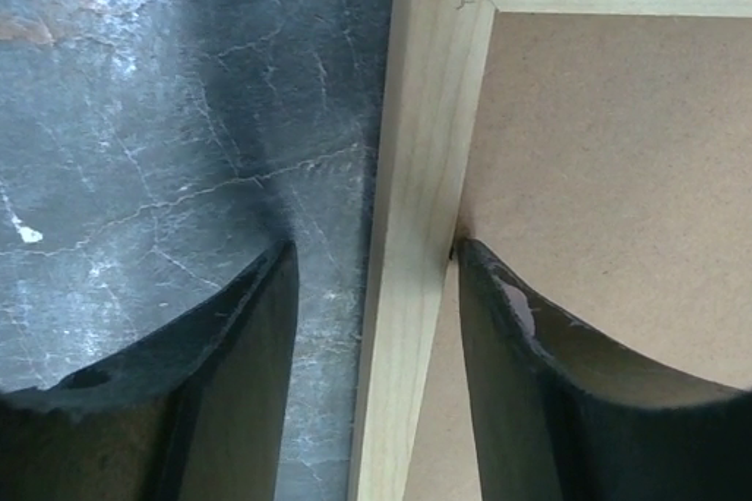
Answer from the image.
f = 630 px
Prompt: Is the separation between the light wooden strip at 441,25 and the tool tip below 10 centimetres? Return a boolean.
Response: true

